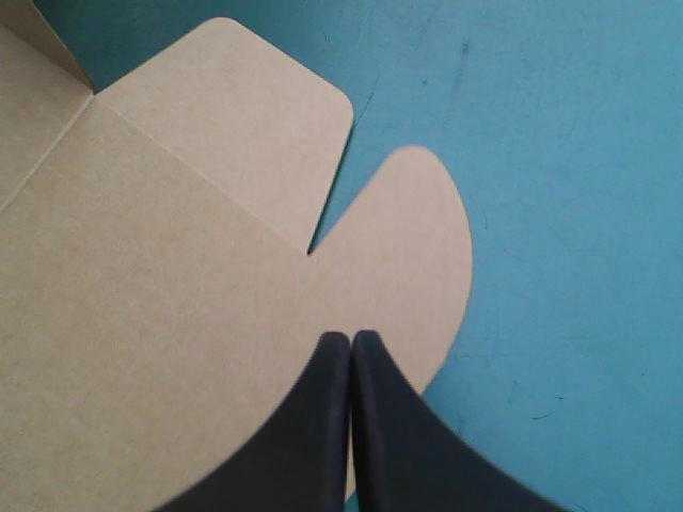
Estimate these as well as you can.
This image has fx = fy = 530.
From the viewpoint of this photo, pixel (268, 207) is 336 mm away.
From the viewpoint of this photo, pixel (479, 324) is 315 mm away.
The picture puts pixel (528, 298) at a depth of 316 mm.
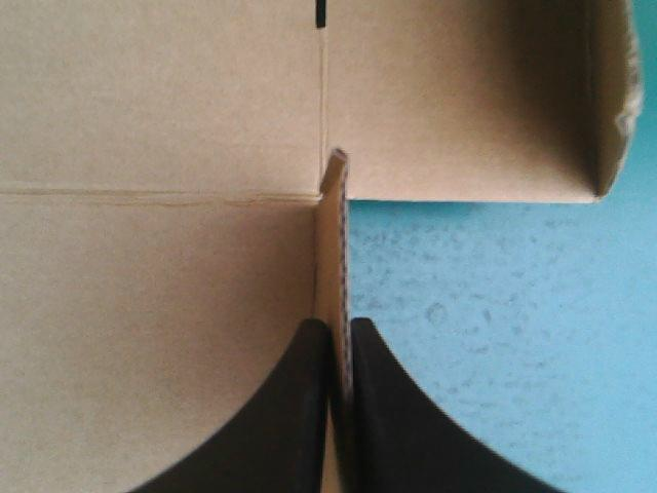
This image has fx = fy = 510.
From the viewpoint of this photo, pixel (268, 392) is 86 mm away.
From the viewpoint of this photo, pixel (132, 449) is 176 mm away.
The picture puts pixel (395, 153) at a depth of 206 mm.
